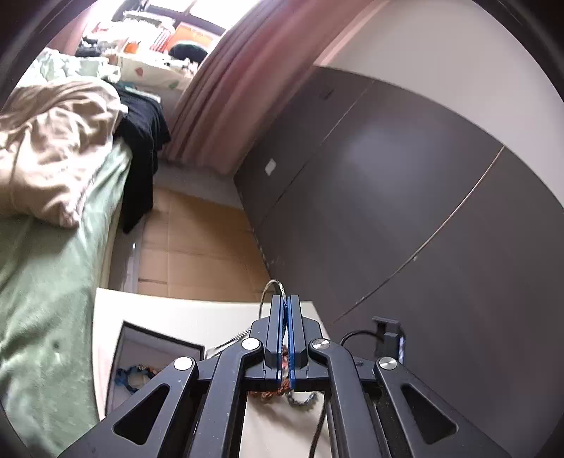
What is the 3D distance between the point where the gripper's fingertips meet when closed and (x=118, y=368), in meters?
0.228

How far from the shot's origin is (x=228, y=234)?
1248 millimetres

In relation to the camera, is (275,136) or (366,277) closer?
(366,277)

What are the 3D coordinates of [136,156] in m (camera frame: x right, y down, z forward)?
(-0.505, -0.301, 0.573)

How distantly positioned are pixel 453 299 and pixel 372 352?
0.349 meters

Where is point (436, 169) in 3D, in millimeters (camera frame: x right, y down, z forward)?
(548, -268, 601)

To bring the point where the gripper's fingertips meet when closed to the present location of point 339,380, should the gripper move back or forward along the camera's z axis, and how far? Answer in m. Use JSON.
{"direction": "back", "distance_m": 0.073}

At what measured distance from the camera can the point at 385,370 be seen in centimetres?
6.0

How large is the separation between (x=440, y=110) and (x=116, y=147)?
3.784 ft

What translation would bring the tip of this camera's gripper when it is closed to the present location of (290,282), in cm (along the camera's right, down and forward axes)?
(3.7, 15.0, 93.9)

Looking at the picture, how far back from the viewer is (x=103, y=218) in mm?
324

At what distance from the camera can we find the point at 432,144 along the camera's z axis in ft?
2.011

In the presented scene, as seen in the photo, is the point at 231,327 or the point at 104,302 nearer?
the point at 104,302

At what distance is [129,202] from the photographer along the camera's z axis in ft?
2.366

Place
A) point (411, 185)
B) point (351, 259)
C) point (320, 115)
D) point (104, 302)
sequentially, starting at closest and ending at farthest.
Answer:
point (104, 302)
point (411, 185)
point (351, 259)
point (320, 115)

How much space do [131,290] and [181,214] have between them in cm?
57.5

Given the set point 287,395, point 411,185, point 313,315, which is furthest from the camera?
point 411,185

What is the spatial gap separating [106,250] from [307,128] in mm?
1193

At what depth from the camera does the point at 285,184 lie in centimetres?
123.2

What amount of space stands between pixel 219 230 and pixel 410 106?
3.898 feet

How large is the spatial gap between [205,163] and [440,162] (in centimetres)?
153.9

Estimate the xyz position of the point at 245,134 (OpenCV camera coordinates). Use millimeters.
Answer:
(-281, -818, 1438)

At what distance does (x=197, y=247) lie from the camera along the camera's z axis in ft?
3.389

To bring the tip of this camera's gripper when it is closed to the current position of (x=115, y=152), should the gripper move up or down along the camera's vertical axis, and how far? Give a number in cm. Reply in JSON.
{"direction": "up", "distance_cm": 29.5}

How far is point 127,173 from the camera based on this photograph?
0.492 m

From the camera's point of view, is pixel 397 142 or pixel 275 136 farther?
pixel 275 136

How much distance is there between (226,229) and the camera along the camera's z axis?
1263 mm
